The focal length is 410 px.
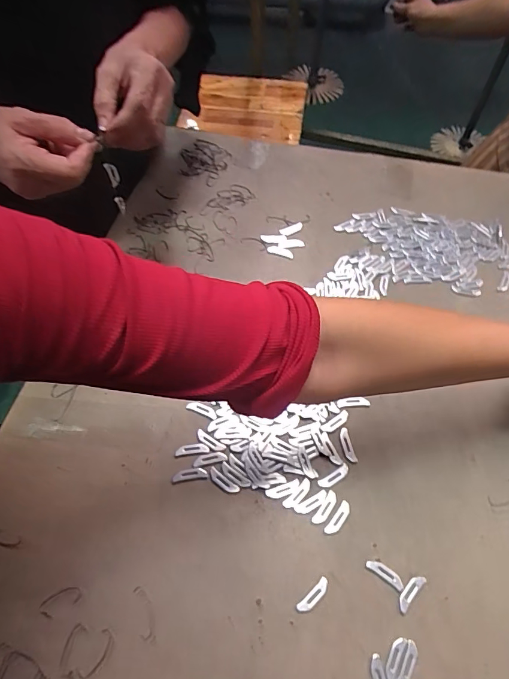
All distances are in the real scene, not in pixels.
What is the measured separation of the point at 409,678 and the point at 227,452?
242 mm

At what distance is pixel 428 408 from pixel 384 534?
14.6cm

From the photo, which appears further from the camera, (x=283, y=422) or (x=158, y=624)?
(x=283, y=422)

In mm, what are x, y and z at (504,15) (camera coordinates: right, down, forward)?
(489, -635, 808)

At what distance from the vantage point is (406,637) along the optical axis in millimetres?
353

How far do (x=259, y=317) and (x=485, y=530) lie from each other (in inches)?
12.94

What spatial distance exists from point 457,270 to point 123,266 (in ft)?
1.554

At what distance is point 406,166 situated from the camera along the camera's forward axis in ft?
2.100

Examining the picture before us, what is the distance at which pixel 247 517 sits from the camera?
401 mm

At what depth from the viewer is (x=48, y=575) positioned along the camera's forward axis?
37.6 centimetres

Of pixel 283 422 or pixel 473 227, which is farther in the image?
pixel 473 227

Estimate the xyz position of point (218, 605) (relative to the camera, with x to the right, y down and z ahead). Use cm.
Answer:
(-3.2, 23.6, 36.6)

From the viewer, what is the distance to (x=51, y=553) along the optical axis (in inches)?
15.16

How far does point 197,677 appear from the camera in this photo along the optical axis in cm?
34.1

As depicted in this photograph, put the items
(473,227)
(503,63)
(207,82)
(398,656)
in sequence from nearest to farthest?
1. (398,656)
2. (473,227)
3. (207,82)
4. (503,63)

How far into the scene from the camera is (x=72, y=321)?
0.191 meters

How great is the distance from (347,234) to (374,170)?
137 millimetres

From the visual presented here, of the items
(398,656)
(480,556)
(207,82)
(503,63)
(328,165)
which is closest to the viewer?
(398,656)

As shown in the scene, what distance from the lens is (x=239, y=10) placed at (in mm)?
2268

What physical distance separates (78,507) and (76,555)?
0.043 meters

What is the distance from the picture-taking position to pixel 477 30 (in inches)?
34.46

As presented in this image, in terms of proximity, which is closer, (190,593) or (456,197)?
(190,593)

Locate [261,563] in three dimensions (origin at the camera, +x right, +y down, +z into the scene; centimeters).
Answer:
(0.7, 20.7, 38.2)
